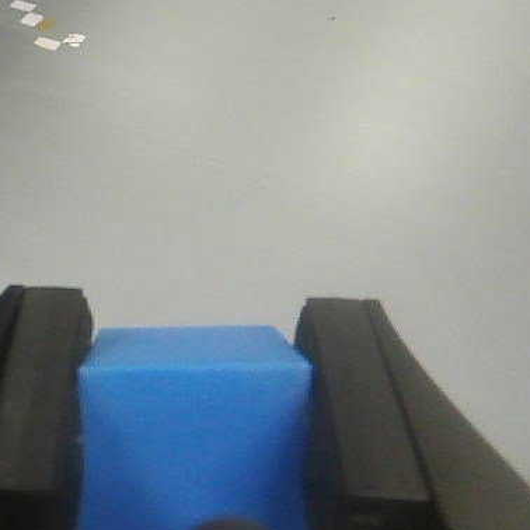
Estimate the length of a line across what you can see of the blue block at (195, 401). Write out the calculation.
Real size ≈ 3.3 cm
Edges: (195, 327), (195, 526)
Apparent size = 526 - 327 = 199 px
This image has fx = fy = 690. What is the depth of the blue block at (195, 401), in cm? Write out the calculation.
Depth = focal length * real size / apparent size = 690 * 3.3 / 199 = 11.4 cm
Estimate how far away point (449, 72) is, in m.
2.05
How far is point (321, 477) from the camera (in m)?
0.10
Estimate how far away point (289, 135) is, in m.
1.75
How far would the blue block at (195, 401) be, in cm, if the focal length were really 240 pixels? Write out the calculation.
Depth = focal length * real size / apparent size = 240 * 3.3 / 199 = 4.0 cm
